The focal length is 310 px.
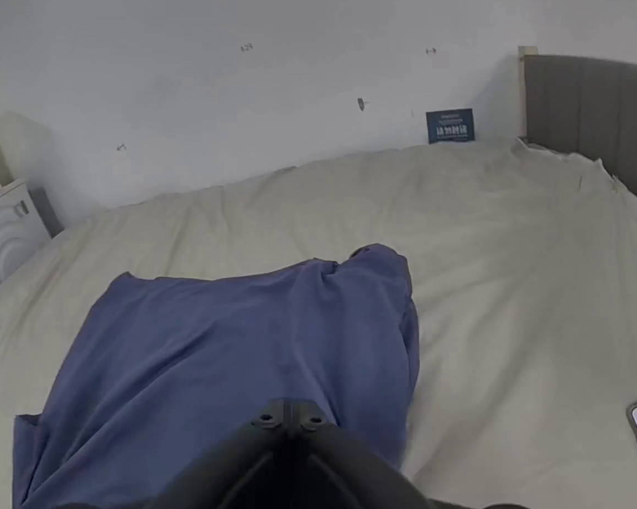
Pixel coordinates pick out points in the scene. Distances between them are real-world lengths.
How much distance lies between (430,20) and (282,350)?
1090 millimetres

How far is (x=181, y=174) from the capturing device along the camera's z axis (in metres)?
1.159

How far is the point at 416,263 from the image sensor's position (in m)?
0.455

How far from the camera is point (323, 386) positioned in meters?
0.284

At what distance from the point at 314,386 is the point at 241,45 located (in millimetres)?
1074

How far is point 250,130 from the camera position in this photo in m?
1.060

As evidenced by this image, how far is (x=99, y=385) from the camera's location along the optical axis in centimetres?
33.3

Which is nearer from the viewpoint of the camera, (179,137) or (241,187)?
(241,187)

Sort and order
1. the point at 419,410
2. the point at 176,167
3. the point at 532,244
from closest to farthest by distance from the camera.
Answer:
the point at 419,410, the point at 532,244, the point at 176,167

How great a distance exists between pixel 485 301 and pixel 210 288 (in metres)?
0.410

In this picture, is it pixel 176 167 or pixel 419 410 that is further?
pixel 176 167

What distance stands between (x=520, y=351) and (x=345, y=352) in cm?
19.4

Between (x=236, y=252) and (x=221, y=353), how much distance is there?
0.270 m

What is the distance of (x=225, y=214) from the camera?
0.790 metres

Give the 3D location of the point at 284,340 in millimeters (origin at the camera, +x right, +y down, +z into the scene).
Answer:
(-39, 100, 354)

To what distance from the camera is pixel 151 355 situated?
0.368 metres

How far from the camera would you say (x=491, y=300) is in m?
0.360

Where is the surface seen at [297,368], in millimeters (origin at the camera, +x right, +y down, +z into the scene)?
(-21, 118, 311)

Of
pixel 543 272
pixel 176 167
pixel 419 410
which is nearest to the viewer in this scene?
pixel 419 410

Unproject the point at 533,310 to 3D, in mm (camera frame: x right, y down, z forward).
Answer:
(265, 66, 325)

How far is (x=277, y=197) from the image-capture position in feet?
2.686

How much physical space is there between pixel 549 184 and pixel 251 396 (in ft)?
2.266

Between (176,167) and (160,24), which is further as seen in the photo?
(176,167)
